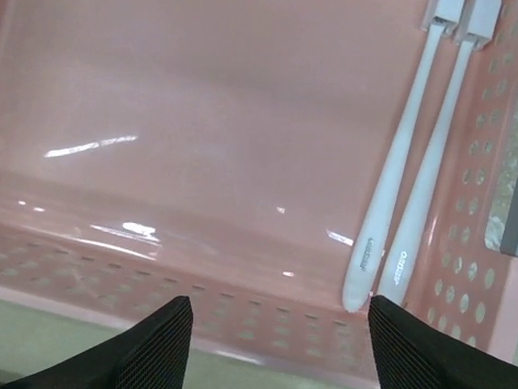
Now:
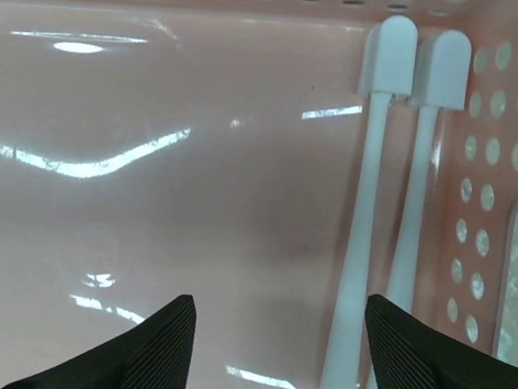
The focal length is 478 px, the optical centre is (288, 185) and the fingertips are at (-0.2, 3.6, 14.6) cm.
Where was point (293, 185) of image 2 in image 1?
[366, 83]
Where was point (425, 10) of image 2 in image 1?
out of view
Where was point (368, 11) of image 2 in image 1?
out of view
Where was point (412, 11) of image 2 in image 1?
out of view
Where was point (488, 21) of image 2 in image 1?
out of view
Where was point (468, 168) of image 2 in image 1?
[489, 77]
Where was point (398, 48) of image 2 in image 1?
out of view
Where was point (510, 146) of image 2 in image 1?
out of view
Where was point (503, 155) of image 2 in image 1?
[514, 54]
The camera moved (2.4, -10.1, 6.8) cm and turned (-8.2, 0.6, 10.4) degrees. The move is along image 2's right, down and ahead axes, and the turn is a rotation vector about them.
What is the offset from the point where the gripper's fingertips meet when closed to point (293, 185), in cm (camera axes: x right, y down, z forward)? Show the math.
In image 1: (366, 83)
Lens distortion: small
With the camera's turn undone = (366, 83) rotated by (8.2, -0.6, -10.4) degrees = (337, -3)
Shift in y = -3 - 185 = -188 px
Pixels from centre = -3 - 185 = -188 px
Depth = (focal length * move down - pixels from centre * move ahead) / shift = (478 * (-10.1) - (-188) * 6.8) / (-188) = (-4827.8 - (-1278.4)) / (-188) = -3549.4 / (-188) = 18.9 cm
Right of the camera = (x - centre x) * depth / focal length = (293 - 288) * 18.9 / 478 = 0.2 cm
Down from the camera = (y - centre y) * depth / focal length = (185 - 185) * 18.9 / 478 = 0.0 cm
From the fingertips = (right, down, depth) - fingertips = (0.2, 0.0, 18.9) - (-0.2, 3.6, 14.6) = (0.4, -3.6, 4.3) cm
Between the fingers? no
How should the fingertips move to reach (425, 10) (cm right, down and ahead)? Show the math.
In image 1: out of view, so can't triangulate
Depth ≈ 15.7 cm
Right of the camera = (x - centre x) * depth / focal length = (425 - 288) * 15.7 / 478 = 4.5 cm
Down from the camera = (y - centre y) * depth / focal length = (10 - 185) * 15.7 / 478 = -5.7 cm
From the fingertips = (right, down, depth) - fingertips = (4.5, -5.7, 15.7) - (-0.2, 3.6, 14.6) = (4.7, -9.3, 1.1) cm
Between the fingers? no
